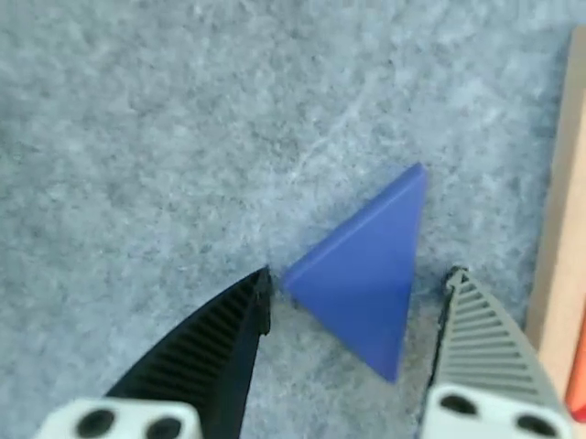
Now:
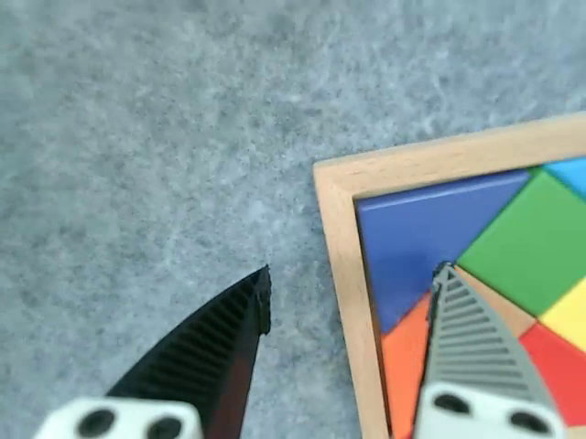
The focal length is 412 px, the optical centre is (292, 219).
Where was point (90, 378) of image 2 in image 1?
[176, 312]
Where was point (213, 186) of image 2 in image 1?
[425, 46]
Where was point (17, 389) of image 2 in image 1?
[70, 321]
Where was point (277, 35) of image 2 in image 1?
out of view
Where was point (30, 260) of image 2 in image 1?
[132, 135]
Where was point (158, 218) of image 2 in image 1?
[332, 89]
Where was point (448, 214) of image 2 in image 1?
out of view
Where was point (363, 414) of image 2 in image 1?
hidden
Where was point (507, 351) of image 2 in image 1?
on the gripper
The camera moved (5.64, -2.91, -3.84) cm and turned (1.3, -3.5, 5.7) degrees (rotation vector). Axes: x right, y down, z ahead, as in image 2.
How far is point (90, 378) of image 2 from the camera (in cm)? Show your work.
In image 1: (176, 312)
Lens distortion: small
Without the rotation = (176, 312) rotated by (-1.3, 3.5, -5.7) degrees = (212, 330)
Shift in x = 212 - 90 = 122 px
Pixels from centre = 212 - 292 = -80 px
Depth = (focal length * move right - pixels from centre * move ahead) / shift = (412 * 5.64 - (-80) * (-3.84)) / 122 = (2323.68 - 307.2) / 122 = 2016.48 / 122 = 16.5 cm
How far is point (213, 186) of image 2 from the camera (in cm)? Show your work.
In image 1: (425, 46)
Lens distortion: small
Without the rotation = (425, 46) rotated by (-1.3, 3.5, -5.7) degrees = (434, 40)
Shift in x = 434 - 213 = 221 px
Pixels from centre = 434 - 292 = 142 px
Depth = (focal length * move right - pixels from centre * move ahead) / shift = (412 * 5.64 - 142 * (-3.84)) / 221 = (2323.68 - (-545.28)) / 221 = 2868.96 / 221 = 13.0 cm
